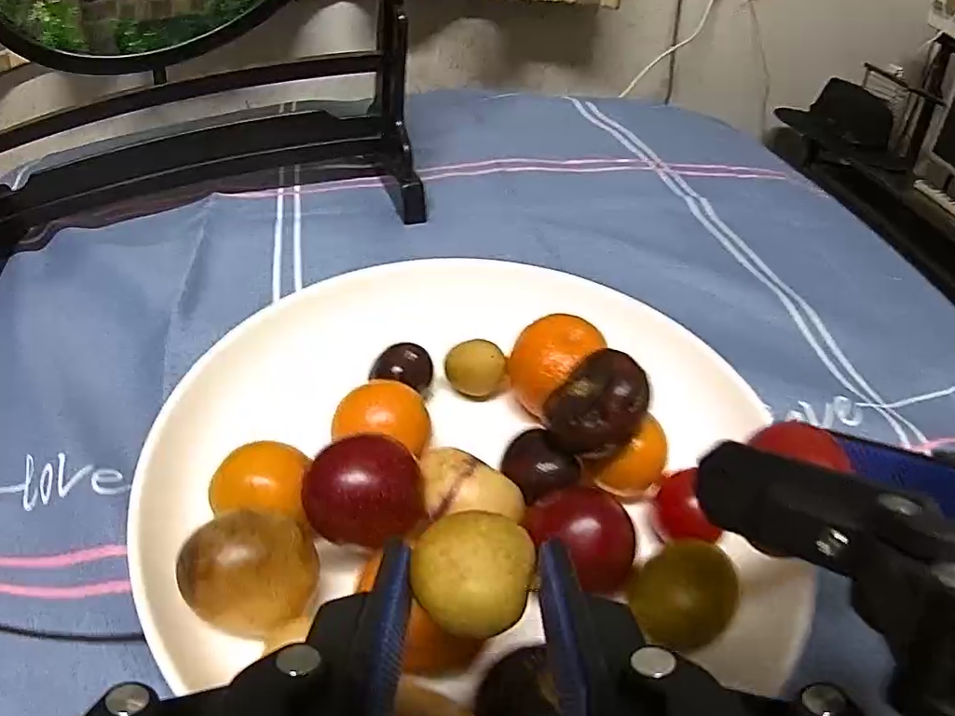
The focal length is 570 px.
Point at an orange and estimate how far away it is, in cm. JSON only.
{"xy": [552, 344], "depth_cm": 23.1}
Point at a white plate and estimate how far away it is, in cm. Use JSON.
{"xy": [278, 377], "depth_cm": 24.3}
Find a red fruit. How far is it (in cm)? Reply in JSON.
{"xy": [589, 520], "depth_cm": 17.3}
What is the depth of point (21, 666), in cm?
14.9
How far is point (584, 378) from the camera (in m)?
0.199
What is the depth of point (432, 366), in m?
0.243
